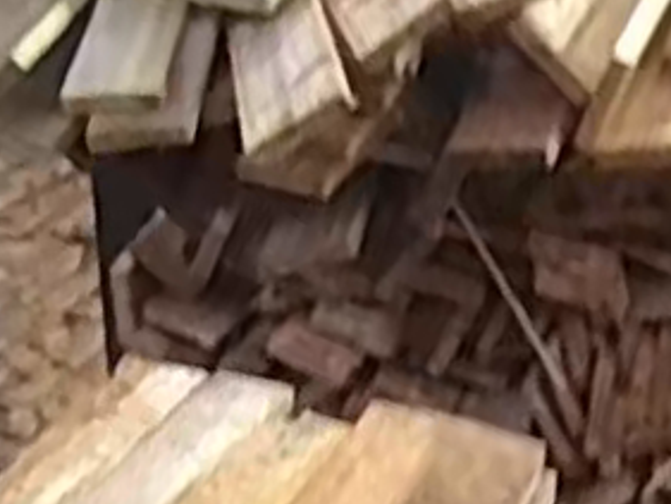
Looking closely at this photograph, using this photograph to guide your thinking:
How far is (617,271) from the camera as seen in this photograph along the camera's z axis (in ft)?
4.272

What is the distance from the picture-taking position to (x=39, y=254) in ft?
8.322

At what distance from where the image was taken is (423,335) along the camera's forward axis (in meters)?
1.394

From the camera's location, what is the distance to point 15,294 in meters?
2.536

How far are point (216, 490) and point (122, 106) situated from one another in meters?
0.465

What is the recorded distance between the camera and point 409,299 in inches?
54.15

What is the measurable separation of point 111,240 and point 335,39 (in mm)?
530

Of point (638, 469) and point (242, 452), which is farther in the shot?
point (638, 469)

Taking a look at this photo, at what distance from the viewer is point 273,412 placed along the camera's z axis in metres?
0.739

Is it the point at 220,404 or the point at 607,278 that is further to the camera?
the point at 607,278

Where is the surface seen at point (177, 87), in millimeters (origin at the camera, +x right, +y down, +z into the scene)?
(-110, -115, 1098)

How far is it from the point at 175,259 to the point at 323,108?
20.60 inches

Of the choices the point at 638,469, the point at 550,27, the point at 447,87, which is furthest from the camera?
the point at 638,469

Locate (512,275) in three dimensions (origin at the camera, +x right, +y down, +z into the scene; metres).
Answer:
(0.141, 0.019, 1.295)

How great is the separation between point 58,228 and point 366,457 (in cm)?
190.2

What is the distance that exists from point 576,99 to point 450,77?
165 mm

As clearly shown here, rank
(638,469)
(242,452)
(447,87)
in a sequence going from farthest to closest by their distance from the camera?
1. (638,469)
2. (447,87)
3. (242,452)

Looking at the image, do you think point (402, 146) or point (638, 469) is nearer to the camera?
point (402, 146)

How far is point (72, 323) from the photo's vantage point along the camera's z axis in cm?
263.3

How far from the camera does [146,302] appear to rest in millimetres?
1445

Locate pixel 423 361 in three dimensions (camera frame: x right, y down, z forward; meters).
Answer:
(0.076, 0.095, 1.405)

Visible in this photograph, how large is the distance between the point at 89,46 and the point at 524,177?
353 mm

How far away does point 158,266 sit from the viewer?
4.721 feet
